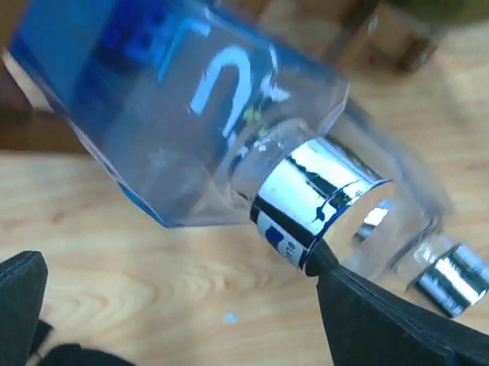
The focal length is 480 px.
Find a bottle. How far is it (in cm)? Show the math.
Pixel: (217, 122)
Opposite edges: (190, 224), (314, 61)
Size in the image = √((314 - 190)² + (224 - 61)²) = 205 px
True size ≈ 6.6 cm
Distance from the camera = focal length × true size / size in the image = 480 × 6.6 / 205 = 15.5 cm
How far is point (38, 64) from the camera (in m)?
0.182
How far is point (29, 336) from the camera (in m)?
0.136
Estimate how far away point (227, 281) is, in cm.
29.4
